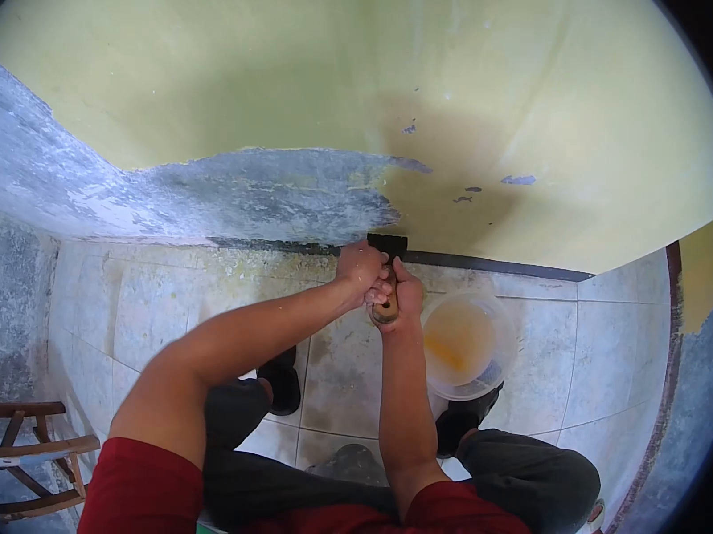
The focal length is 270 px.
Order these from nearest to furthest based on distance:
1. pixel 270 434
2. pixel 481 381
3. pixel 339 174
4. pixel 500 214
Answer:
pixel 339 174, pixel 500 214, pixel 481 381, pixel 270 434

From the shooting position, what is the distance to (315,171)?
0.315m

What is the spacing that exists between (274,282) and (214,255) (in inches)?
8.48

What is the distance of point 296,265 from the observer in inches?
27.76

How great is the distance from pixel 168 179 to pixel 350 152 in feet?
0.944

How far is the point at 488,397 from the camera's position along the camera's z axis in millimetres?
544

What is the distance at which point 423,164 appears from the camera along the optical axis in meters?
0.282

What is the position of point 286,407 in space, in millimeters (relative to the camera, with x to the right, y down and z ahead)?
(-170, 359, 615)

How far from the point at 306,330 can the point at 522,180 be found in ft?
1.052

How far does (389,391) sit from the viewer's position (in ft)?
1.199

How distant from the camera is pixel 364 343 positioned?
0.651 metres

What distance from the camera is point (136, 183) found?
0.332 metres

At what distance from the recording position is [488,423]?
0.575 metres

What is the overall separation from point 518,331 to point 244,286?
75.4 cm

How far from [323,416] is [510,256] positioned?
0.580 meters

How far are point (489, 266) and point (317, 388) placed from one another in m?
0.527

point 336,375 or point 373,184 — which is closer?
point 373,184

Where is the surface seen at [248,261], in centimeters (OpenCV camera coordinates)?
(-29.9, -1.5, 71.7)

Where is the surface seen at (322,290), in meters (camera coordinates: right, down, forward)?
(-0.044, 0.031, 0.351)

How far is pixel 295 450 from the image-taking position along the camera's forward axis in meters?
0.594

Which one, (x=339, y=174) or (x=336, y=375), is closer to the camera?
(x=339, y=174)

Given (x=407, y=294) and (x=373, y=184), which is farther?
(x=407, y=294)

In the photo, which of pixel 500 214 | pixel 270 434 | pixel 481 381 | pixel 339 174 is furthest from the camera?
pixel 270 434
